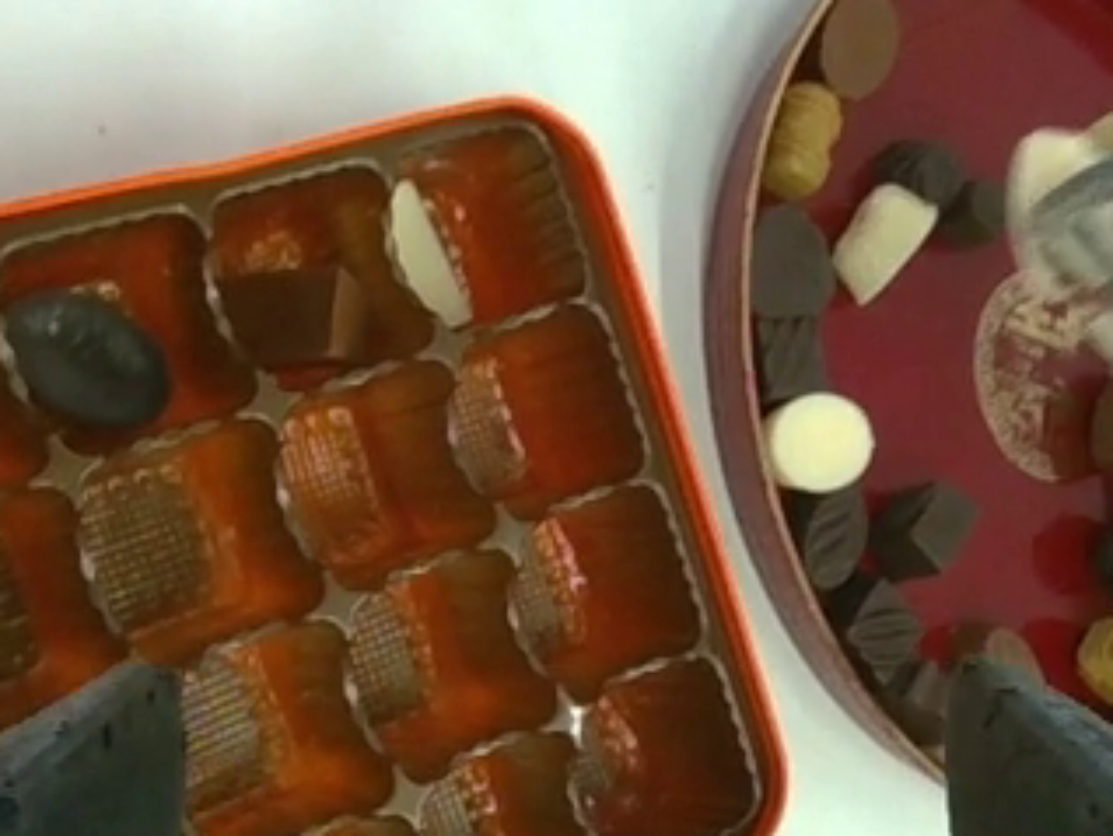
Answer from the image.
true width of the chocolate at (89, 358) (m):
0.03
distance between the dark red plate at (1055, 26) and the orange gridded box at (386, 533) (m):
0.33
nearer the camera, the chocolate at (89, 358) or the dark red plate at (1055, 26):
chocolate
